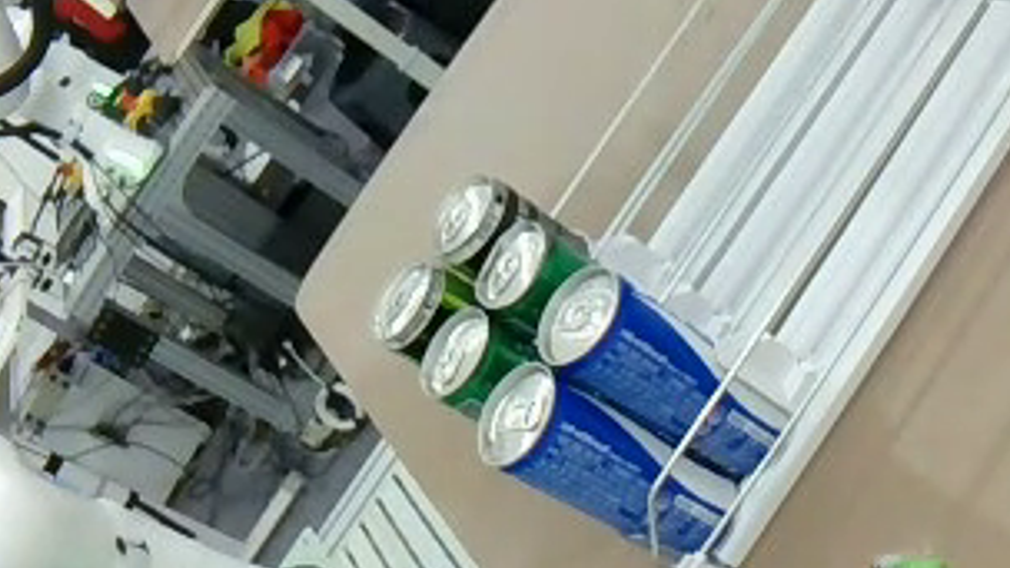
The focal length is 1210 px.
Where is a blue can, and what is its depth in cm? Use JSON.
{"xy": [549, 436], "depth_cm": 53.0}
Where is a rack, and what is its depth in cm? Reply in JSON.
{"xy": [802, 197], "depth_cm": 69.3}
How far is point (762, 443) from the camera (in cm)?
59.7
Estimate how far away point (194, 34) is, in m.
2.278
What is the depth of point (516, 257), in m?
0.610
